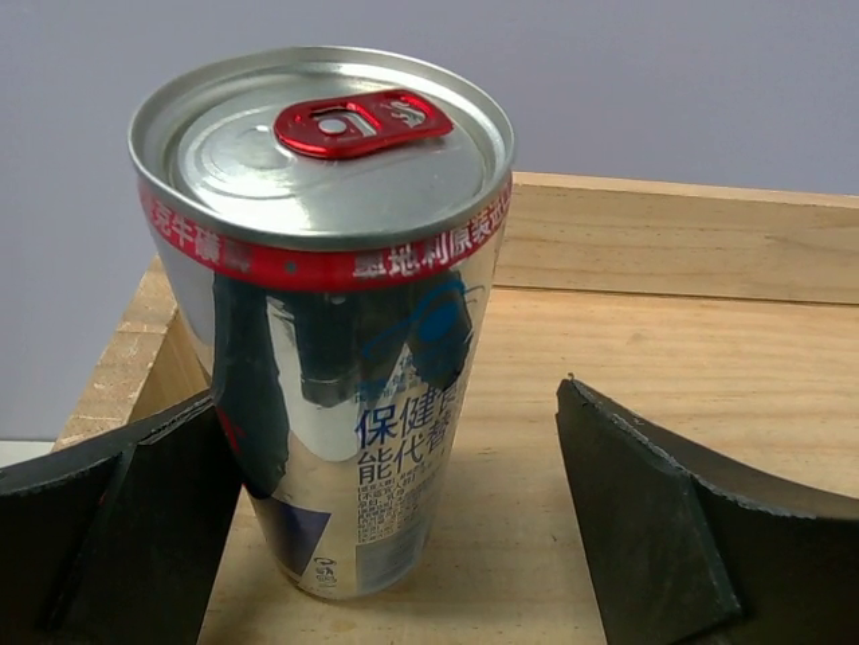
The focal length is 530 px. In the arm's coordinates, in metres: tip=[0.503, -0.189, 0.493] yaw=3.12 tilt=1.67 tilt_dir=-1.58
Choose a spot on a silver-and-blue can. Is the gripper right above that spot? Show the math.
Silver-and-blue can: pixel (322, 323)
Going straight down, the gripper lands at: (395, 467)
Gap right in the picture ≈ -0.014 m
Gap up in the picture ≈ -0.046 m (measured in the arm's xy plane; from this camera angle, the point appears above the landing spot)
Picture right, in the arm's axes = (cos(yaw), sin(yaw)) = (cos(3.12), sin(3.12)) = (-1.000, 0.022)
Picture up, in the arm's axes = (-sin(yaw), cos(yaw)) = (-0.022, -1.000)
Move = gap right · picture right + gap up · picture up = -0.014 · (-1.000, 0.022) + (-0.046) · (-0.022, -1.000) = (0.015, 0.046) m
Goal = tip + move = (0.503, -0.189) + (0.015, 0.046) = (0.518, -0.143) m
Length of the move = √(0.015² + 0.046²) = 0.048 m
Lined up (within 0.02 m)? 0.048 ≥ 0.02, so no
